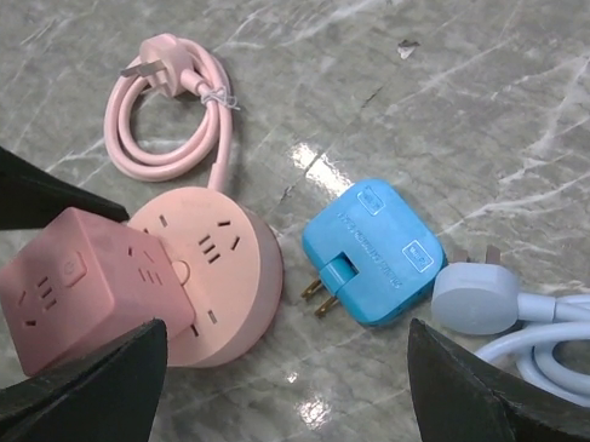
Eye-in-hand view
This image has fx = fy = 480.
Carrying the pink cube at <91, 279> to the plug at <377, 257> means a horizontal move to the right in the frame.
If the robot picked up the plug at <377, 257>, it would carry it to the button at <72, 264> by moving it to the left in the frame.
